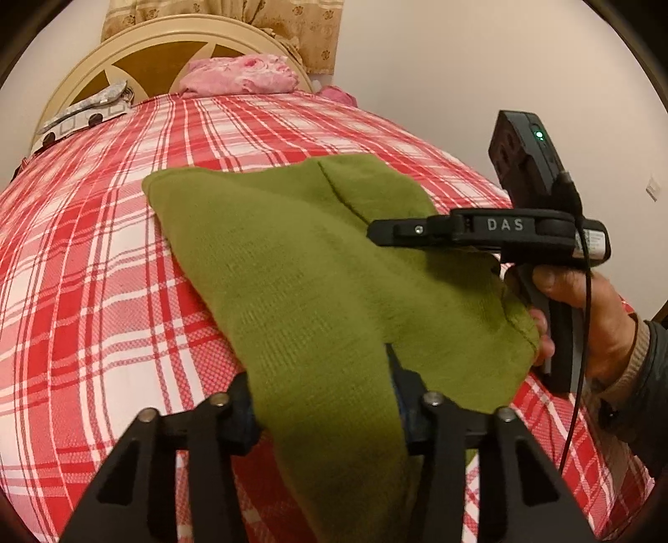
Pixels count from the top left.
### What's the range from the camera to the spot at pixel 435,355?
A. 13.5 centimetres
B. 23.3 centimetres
A. 13.5 centimetres

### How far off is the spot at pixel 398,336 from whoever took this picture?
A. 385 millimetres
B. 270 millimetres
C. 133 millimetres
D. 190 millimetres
C. 133 millimetres

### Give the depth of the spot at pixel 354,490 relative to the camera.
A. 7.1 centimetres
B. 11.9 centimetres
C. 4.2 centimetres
A. 7.1 centimetres

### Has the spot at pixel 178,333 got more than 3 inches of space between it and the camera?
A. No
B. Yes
B. Yes

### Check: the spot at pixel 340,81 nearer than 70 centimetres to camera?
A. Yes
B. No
B. No

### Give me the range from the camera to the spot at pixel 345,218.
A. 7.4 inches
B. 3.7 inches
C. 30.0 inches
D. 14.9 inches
A. 7.4 inches

